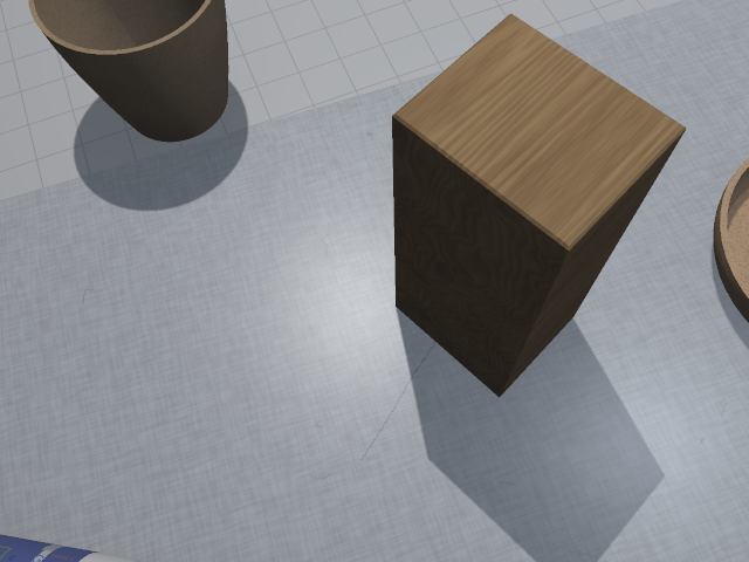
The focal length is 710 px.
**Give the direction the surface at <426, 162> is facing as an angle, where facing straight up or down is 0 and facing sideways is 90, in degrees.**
Approx. 90 deg.

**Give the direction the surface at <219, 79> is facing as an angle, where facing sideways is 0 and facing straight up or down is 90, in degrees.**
Approx. 12 deg.

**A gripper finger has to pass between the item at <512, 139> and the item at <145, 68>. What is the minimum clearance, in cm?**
Approx. 13 cm.

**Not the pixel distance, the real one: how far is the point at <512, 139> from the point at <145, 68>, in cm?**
Approx. 18 cm.

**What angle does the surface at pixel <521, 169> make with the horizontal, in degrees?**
Approx. 0 deg.

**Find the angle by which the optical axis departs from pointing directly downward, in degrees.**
Approx. 25 deg.

